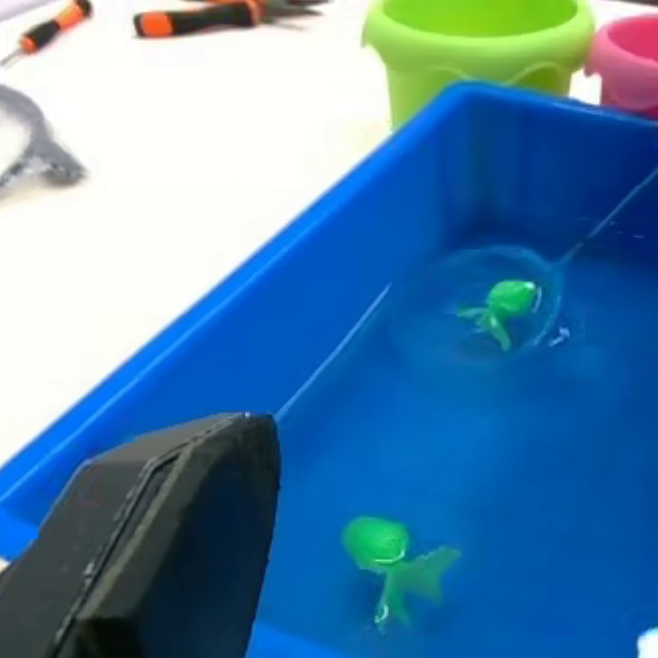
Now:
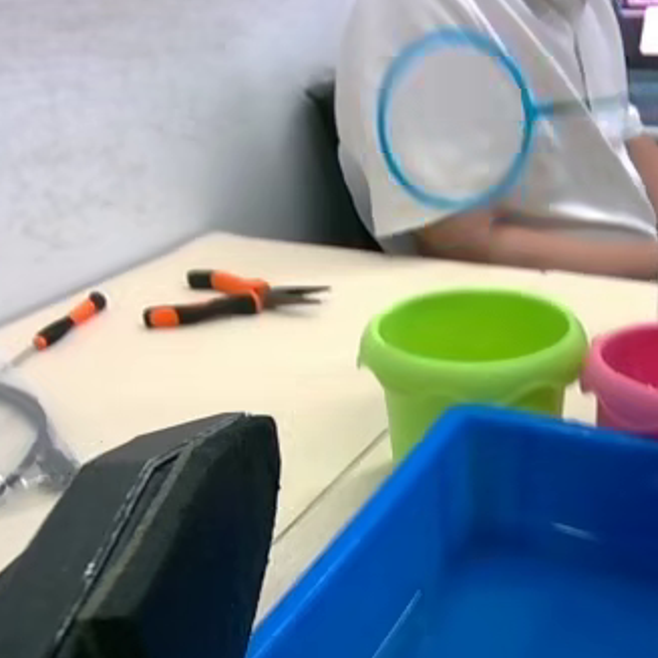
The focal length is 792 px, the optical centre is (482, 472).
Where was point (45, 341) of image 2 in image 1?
[32, 43]
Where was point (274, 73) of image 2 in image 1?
out of view
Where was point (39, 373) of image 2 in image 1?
[29, 74]
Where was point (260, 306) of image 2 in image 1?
[258, 18]
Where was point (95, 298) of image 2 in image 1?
[81, 2]
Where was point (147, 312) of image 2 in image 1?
[138, 18]
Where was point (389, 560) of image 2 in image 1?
[387, 220]
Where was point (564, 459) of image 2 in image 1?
[564, 140]
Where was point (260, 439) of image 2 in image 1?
on the gripper
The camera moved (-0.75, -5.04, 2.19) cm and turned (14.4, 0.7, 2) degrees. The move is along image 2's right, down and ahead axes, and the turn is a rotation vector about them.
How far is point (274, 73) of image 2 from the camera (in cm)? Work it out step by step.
In image 1: out of view, so can't triangulate
Depth ≈ 87.1 cm
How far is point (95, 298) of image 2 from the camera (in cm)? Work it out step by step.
In image 1: (81, 2)
Lens distortion: too large to triangulate
Depth ≈ 66.2 cm
